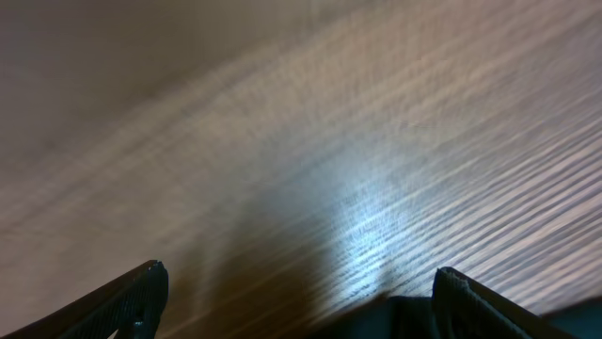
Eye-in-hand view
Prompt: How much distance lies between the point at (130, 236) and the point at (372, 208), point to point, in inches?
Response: 4.9 in

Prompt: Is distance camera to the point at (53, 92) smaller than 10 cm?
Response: nope

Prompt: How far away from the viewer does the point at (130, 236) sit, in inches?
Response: 6.1 in

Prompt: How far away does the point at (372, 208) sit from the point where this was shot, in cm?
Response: 15.2 cm

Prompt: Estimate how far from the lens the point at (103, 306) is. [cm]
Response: 6.6 cm

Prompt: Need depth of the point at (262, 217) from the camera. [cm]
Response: 15.4 cm

